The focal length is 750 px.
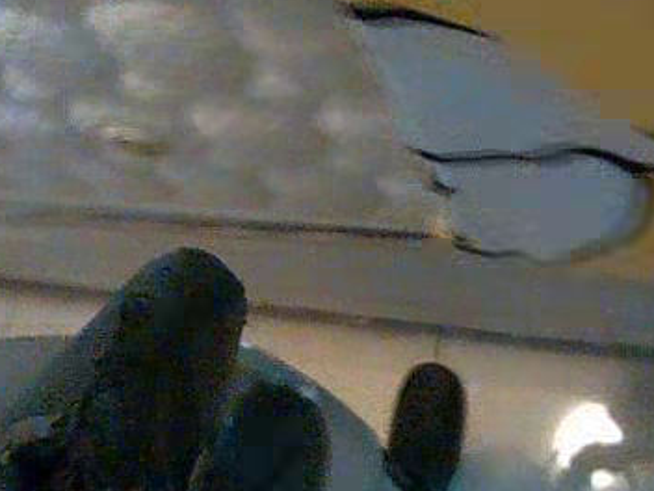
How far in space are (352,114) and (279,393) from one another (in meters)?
0.139

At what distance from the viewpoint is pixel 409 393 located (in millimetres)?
646

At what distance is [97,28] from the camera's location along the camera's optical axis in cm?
27.9

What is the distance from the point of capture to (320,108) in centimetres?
29.4

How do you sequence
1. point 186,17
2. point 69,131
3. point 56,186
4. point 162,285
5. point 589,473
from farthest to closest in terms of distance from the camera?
point 589,473, point 56,186, point 69,131, point 186,17, point 162,285

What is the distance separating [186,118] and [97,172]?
0.113 metres

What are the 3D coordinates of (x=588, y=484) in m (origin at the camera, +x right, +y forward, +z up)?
(0.210, 0.587, -0.193)

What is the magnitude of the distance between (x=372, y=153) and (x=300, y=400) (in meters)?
0.125

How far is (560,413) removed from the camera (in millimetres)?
609

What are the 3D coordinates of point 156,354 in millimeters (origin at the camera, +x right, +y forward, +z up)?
(-17, 80, -11)

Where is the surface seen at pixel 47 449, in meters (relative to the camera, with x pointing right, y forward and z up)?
(-0.023, 0.065, -0.017)

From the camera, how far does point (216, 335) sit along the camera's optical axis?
0.094 metres

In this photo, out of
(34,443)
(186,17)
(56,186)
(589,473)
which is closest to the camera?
(34,443)

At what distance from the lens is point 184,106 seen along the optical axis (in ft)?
1.054

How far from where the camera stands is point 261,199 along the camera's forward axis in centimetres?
41.0

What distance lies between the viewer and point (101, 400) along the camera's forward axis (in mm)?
71

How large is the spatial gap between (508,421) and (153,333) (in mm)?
589

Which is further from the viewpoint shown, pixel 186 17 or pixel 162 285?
pixel 186 17

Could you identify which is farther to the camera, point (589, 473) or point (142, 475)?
point (589, 473)

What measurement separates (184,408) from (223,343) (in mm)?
17

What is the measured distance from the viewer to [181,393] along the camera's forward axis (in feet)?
0.262

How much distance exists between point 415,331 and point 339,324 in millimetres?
77

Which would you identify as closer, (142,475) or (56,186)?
(142,475)
